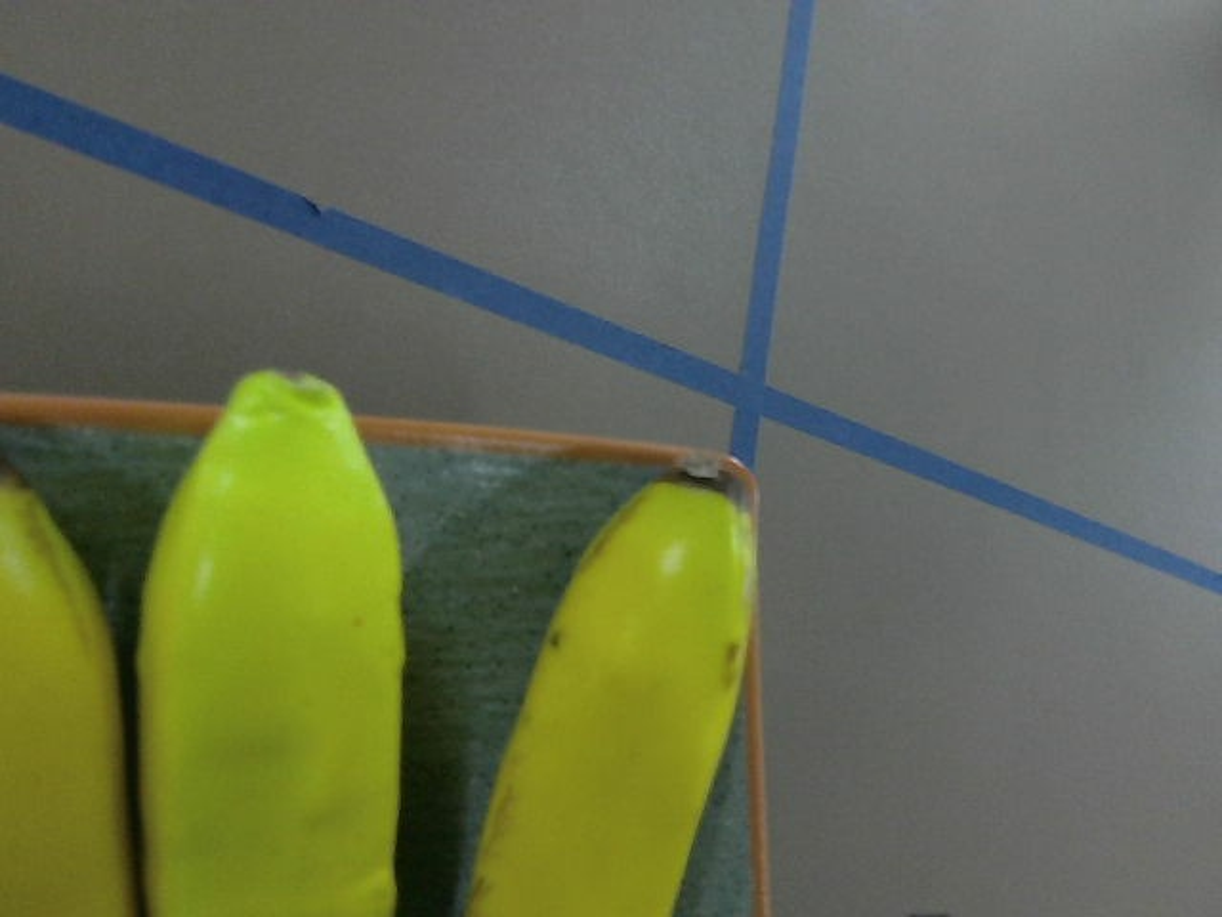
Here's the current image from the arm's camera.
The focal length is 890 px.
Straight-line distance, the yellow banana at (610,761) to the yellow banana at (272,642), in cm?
4.8
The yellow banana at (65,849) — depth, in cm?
11.0
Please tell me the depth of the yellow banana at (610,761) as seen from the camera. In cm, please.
12.2
